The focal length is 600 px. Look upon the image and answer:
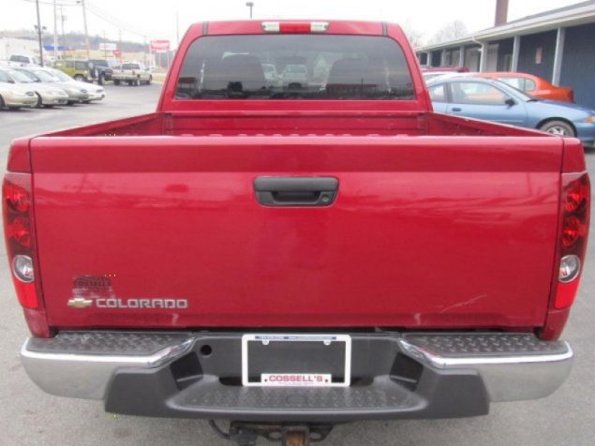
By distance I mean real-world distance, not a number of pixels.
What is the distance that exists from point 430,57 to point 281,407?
46.4 meters

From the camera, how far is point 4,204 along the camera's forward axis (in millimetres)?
2224

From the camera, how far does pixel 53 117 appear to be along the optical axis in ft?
70.5

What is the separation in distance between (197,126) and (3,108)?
2256cm

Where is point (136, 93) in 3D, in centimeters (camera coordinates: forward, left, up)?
(3932, 1063, 856)

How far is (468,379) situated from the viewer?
2.17 m

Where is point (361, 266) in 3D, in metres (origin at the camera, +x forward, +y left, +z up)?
(2.22, -0.24, -0.16)

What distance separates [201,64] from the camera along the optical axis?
4230 millimetres

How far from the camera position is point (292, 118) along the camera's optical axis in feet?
13.3

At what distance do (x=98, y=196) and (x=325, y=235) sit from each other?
83 cm

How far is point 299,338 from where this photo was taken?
7.54ft

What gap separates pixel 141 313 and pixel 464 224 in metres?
1.26

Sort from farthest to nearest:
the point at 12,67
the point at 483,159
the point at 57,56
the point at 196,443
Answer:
the point at 57,56, the point at 12,67, the point at 196,443, the point at 483,159

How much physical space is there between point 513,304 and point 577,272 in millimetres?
278

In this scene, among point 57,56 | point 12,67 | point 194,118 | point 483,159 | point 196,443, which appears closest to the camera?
point 483,159

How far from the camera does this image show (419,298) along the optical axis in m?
2.25

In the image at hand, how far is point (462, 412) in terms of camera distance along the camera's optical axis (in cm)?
221

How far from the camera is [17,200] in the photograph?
220cm

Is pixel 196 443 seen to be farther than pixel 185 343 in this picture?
Yes

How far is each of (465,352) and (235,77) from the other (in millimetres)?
2704

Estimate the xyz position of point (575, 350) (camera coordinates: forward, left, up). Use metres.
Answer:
(4.05, -1.89, -0.87)

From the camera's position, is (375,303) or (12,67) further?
(12,67)

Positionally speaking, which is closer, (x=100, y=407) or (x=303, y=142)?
(x=303, y=142)
